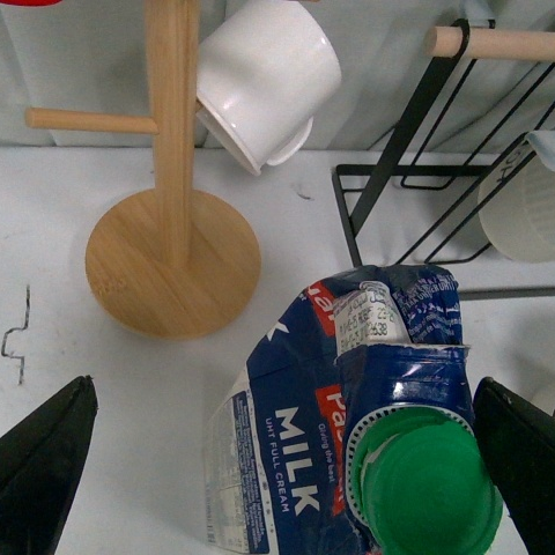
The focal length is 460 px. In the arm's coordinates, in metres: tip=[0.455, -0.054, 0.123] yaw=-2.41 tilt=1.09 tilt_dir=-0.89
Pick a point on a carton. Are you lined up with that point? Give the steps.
Carton: at (291, 464)
Going straight down, the gripper lands at: (211, 493)
Offset right in the picture ≈ 0.024 m
Offset up in the picture ≈ 0.000 m
Picture right, in the arm's axes = (cos(yaw), sin(yaw)) = (cos(-2.41), sin(-2.41)) = (-0.744, -0.668)
Picture up, in the arm's axes = (-sin(yaw), cos(yaw)) = (0.668, -0.744)
Move = offset right * picture right + offset up * picture up = 0.024 * (-0.744, -0.668) + 0.000 * (0.668, -0.744) = (-0.018, -0.016) m
Goal = tip + move = (0.455, -0.054) + (-0.018, -0.016) = (0.437, -0.070) m
Length of the move = sqrt((-0.018)^2 + (-0.016)^2) = 0.024 m
Lined up (within 0.02 m)? 0.024 >= 0.02, so no
